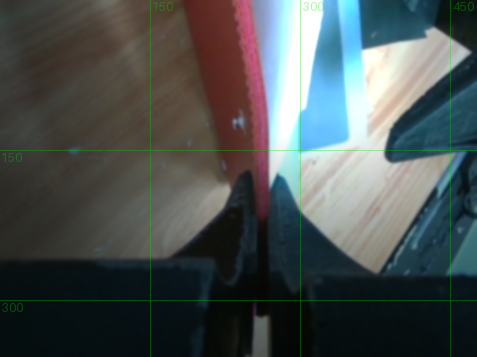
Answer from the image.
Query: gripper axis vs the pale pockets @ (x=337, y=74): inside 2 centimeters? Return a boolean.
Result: False
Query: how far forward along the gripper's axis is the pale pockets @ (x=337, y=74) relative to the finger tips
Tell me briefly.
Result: 4.9 centimeters more.
